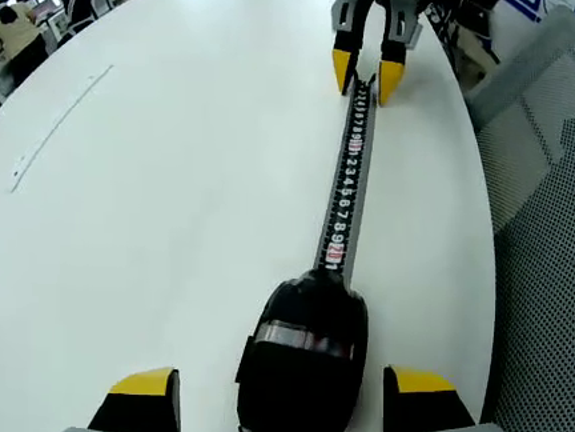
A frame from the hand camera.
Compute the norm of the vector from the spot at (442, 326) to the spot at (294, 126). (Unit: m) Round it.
0.21 m

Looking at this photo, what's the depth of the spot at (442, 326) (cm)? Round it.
16 cm

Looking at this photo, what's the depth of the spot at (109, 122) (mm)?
322 mm

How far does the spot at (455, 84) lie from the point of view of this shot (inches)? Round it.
11 in

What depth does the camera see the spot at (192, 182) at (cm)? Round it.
24 cm

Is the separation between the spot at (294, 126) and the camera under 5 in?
nope

